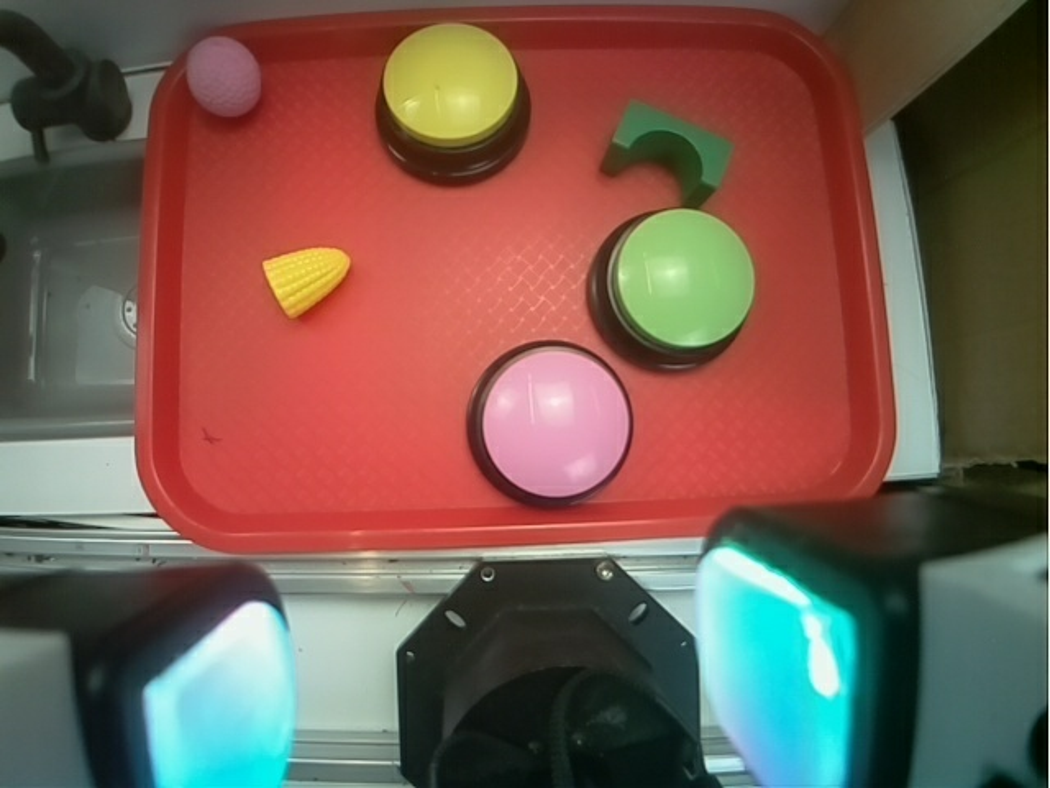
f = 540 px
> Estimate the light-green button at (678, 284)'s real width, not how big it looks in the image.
7.4 centimetres
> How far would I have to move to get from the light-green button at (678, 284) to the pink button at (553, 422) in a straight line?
9.6 centimetres
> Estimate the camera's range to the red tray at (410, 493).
29.6 centimetres
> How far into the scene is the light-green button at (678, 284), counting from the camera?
27.5 centimetres
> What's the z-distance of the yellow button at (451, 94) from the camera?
28.1 centimetres
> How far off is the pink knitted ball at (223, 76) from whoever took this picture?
28.2 centimetres
